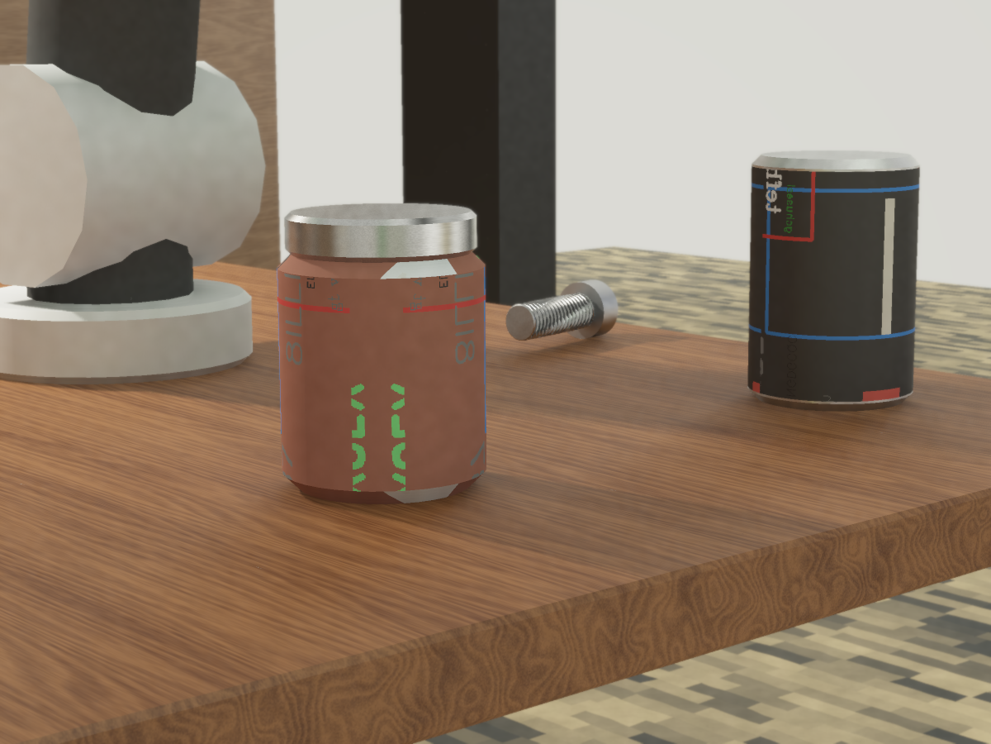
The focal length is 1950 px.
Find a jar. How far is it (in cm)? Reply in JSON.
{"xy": [381, 352], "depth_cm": 67.8}
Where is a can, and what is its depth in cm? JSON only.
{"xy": [832, 279], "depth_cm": 84.4}
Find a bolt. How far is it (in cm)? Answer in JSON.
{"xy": [566, 313], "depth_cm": 103.6}
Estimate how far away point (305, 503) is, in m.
0.696
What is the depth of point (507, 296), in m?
3.452
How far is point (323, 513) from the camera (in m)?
0.680
